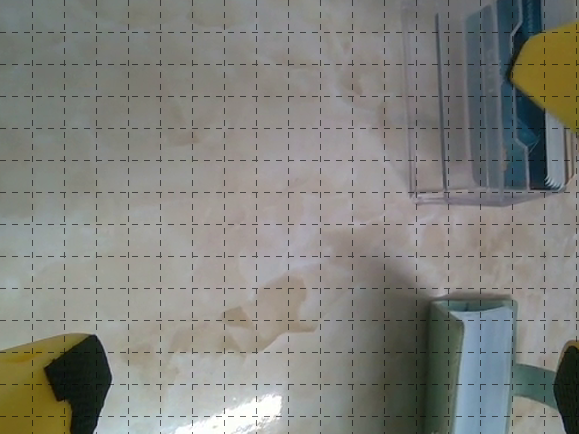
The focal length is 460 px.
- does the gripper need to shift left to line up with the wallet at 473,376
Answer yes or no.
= No
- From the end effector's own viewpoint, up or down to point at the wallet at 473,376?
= down
